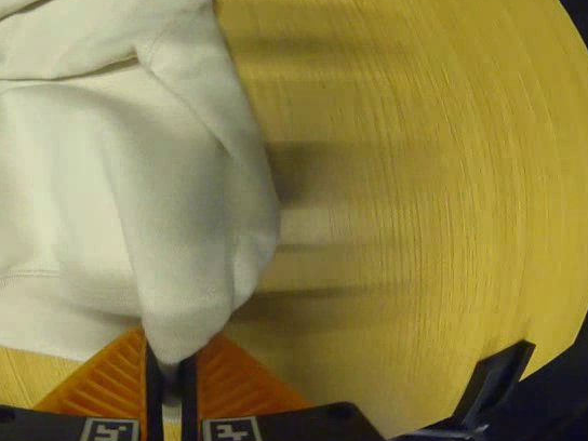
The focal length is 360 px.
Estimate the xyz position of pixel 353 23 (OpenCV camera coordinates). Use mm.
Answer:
(49, -133, 184)

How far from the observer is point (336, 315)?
19.2 cm

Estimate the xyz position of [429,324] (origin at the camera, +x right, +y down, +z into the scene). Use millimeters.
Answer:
(92, 76, 204)

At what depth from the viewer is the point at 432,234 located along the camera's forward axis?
19.8 cm

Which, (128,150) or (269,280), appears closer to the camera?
(128,150)

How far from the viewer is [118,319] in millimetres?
159

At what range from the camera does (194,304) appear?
0.13m

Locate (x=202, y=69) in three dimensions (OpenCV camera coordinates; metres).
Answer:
(-0.044, -0.089, 0.159)

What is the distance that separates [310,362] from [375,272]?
0.226 feet

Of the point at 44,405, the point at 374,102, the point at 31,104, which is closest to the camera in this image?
the point at 44,405

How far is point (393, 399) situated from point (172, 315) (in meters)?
0.18

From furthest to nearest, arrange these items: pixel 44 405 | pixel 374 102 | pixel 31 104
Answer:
pixel 374 102, pixel 31 104, pixel 44 405

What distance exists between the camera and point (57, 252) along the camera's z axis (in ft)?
0.49

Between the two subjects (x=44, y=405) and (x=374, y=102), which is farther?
(x=374, y=102)

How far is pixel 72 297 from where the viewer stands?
0.15 metres

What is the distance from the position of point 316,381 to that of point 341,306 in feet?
0.19

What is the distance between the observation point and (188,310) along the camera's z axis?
131 mm

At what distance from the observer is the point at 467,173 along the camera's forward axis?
200mm

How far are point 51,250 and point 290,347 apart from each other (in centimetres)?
14.8

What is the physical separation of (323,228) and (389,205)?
0.135 ft

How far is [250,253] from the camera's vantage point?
16.4 cm

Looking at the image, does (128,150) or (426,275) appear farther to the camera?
(426,275)

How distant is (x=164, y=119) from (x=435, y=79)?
0.17m
